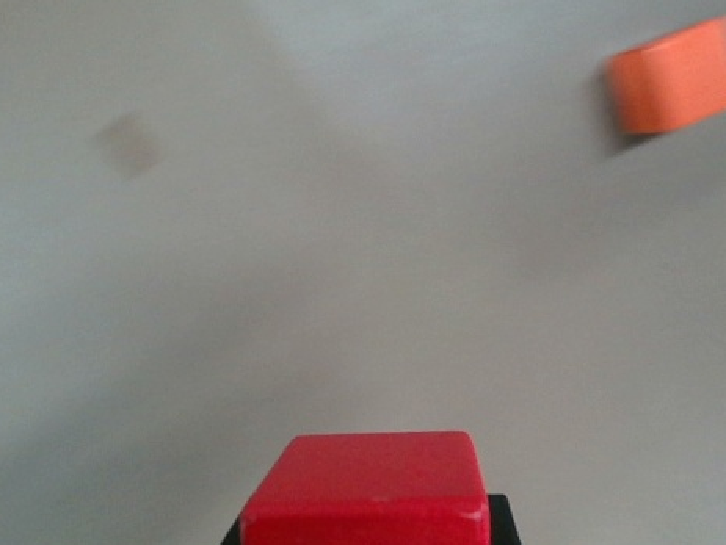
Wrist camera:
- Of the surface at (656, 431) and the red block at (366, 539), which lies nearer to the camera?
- The red block at (366, 539), it seems.
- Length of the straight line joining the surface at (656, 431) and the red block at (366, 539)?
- Around 383 millimeters, point to point.
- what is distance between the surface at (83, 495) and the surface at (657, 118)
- The distance is about 419 millimeters.
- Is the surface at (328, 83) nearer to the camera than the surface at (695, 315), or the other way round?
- The surface at (328, 83) is nearer.
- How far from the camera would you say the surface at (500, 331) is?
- 395 millimeters, roughly.
